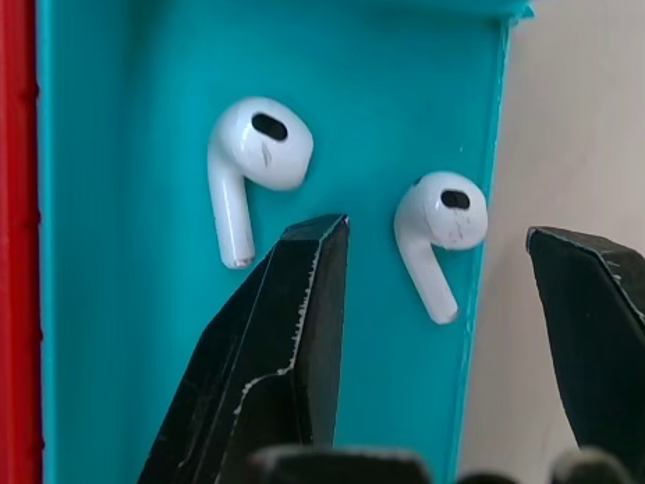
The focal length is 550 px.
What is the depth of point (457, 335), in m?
0.118
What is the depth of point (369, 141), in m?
0.107
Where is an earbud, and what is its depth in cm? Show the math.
Location: (261, 144)
Edge pixels: (214, 222), (287, 108)
Size in pixels = √((287 - 214)² + (222 - 108)²) = 135 px
True size ≈ 2.5 cm
Depth = focal length · true size / size in pixels = 550 · 2.5 / 135 = 10.2 cm
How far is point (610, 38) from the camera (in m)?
0.116
